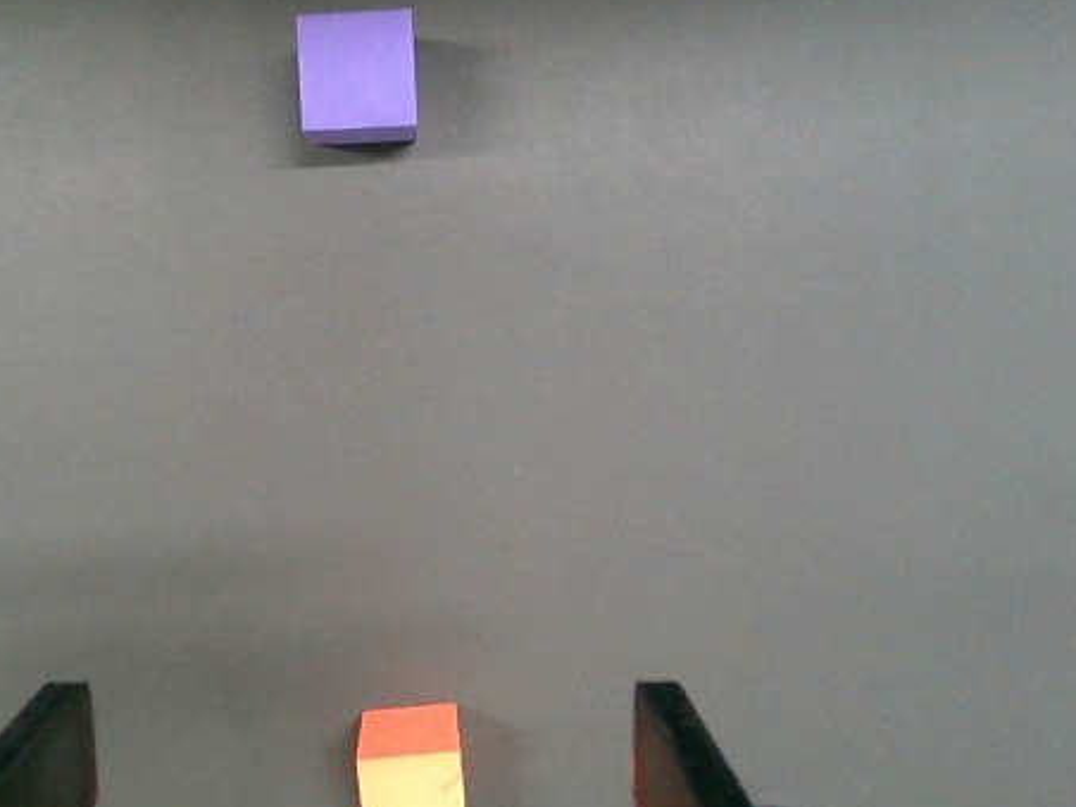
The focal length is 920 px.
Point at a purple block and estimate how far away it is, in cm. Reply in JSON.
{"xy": [355, 72], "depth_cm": 49.0}
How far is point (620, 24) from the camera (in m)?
0.536
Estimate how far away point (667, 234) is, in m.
0.552
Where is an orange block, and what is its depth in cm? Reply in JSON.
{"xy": [413, 782], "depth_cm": 54.0}
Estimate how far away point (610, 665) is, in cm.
58.8
